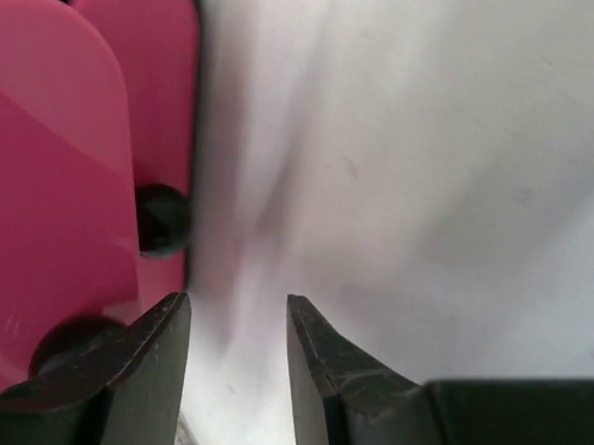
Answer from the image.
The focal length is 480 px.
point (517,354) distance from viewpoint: 14 centimetres
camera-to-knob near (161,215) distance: 18 centimetres
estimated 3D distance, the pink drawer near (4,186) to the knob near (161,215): 7 centimetres
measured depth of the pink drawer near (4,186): 11 centimetres
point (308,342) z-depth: 10 centimetres
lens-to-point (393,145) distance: 15 centimetres
